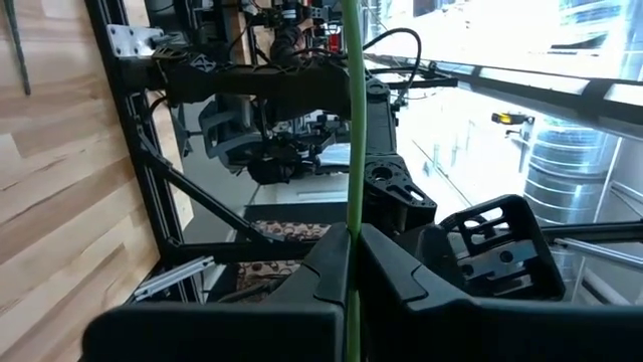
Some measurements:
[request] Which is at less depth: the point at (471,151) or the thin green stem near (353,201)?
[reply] The thin green stem near (353,201).
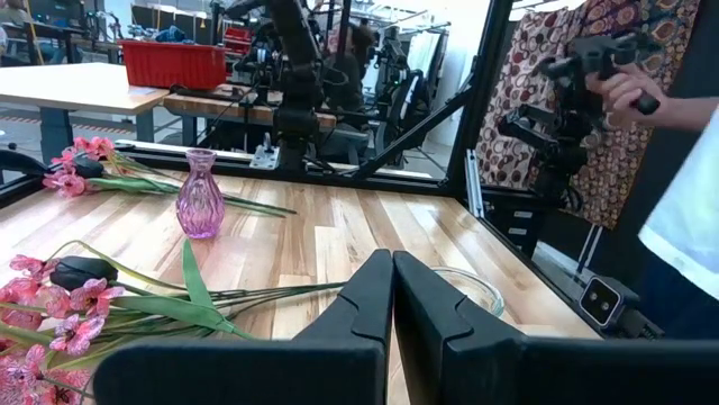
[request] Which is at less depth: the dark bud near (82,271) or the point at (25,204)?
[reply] The dark bud near (82,271).
